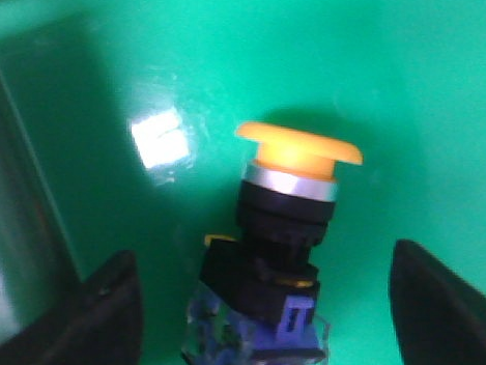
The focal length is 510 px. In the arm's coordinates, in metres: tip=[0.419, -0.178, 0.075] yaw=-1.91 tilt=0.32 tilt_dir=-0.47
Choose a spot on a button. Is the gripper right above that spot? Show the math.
Button: pixel (289, 191)
Going straight down, the gripper lands at: (270, 268)
Gap right in the picture ≈ 0.005 m
Gap up in the picture ≈ 0.019 m
Picture right, in the arm's axes = (cos(yaw), sin(yaw)) = (cos(-1.91), sin(-1.91)) = (-0.333, -0.943)
Picture up, in the arm's axes = (-sin(yaw), cos(yaw)) = (0.943, -0.333)
Move = gap right × picture right + gap up × picture up = 0.005 × (-0.333, -0.943) + 0.019 × (0.943, -0.333) = (0.016, -0.011) m
Target = tip + move = (0.419, -0.178) + (0.016, -0.011) = (0.435, -0.189) m
Distance to move = √(0.016² + (-0.011)²) = 0.019 m
Lined up (within 0.02 m)? 0.019 < 0.02, so yes
